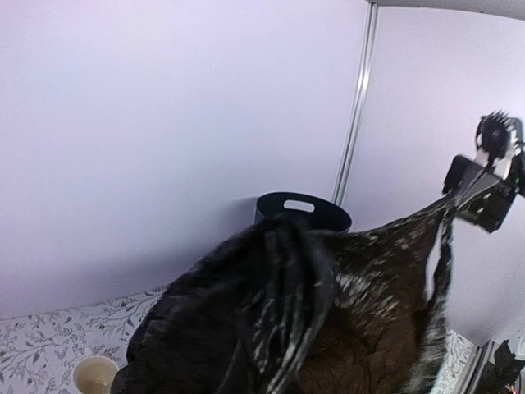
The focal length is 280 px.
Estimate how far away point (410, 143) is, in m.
0.797
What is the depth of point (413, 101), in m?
0.764
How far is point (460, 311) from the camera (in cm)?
67.6
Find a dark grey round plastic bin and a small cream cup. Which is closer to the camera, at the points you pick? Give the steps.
Dark grey round plastic bin: at (326, 217), depth ≈ 70.5 cm
Small cream cup: at (93, 373), depth ≈ 36.2 cm
Compare the depths: 36.2 < 70.5
Answer: small cream cup
